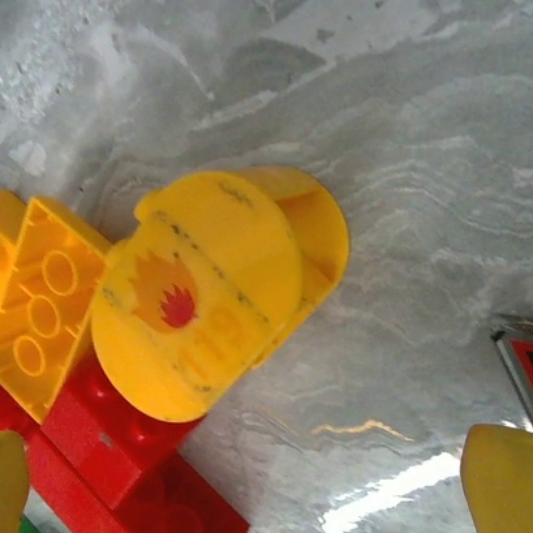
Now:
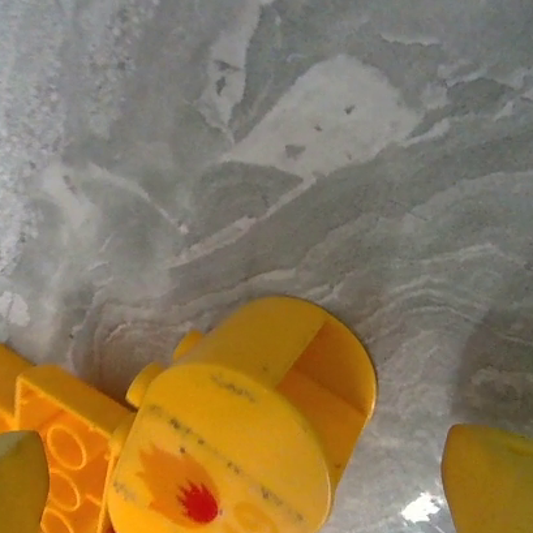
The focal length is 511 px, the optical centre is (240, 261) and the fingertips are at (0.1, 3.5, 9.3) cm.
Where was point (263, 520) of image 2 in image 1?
[233, 323]
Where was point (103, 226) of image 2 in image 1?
[137, 85]
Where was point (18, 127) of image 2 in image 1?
out of view
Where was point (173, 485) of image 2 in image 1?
[159, 290]
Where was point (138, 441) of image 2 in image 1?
[137, 247]
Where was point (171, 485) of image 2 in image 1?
[157, 290]
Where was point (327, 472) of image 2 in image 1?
[300, 279]
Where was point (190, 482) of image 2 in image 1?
[175, 287]
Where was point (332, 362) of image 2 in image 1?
[316, 227]
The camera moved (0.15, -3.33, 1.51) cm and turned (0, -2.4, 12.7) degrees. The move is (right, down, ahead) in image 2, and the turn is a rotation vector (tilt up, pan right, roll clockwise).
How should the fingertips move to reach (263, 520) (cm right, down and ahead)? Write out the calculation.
In image 1: (233, 323)
Lens distortion: small
Without the rotation = (233, 323) rotated by (0, 2.4, -12.7) degrees = (268, 321)
Shift in y = 321 - 520 = -199 px
Pixels from centre = 321 - 261 = 60 px
Depth = (focal length × move down - pixels from centre × move ahead) / shift = (511 × (-3.33) - 60 × 1.51) / (-199) = (-1701.63 - 90.6) / (-199) = -1792.23 / (-199) = 9.0 cm
Right of the camera = (x - centre x) × depth / focal length = (263 - 240) × 9.0 / 511 = 0.4 cm
Down from the camera = (y - centre y) × depth / focal length = (520 - 261) × 9.0 / 511 = 4.6 cm
Offset = (right, down, depth) - fingertips = (0.4, 4.6, 9.0) - (0.1, 3.5, 9.3) = (0.3, 1.1, -0.3) cm
Between the fingers? yes
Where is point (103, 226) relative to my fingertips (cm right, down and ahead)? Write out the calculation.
In image 1: (137, 85)
Lens distortion: small
Without the rotation = (137, 85) rotated by (0, 2.4, -12.7) degrees = (123, 111)
Shift in y = 111 - 226 = -115 px
Pixels from centre = 111 - 261 = -150 px
Depth = (focal length × move down - pixels from centre × move ahead) / shift = (511 × (-3.33) - (-150) × 1.51) / (-115) = (-1701.63 - (-226.5)) / (-115) = -1475.13 / (-115) = 12.8 cm
Right of the camera = (x - centre x) × depth / focal length = (103 - 240) × 12.8 / 511 = -3.4 cm
Down from the camera = (y - centre y) × depth / focal length = (226 - 261) × 12.8 / 511 = -0.9 cm
Offset = (right, down, depth) - fingertips = (-3.4, -0.9, 12.8) - (0.1, 3.5, 9.3) = (-3.5, -4.4, 3.5) cm
Between the fingers? no
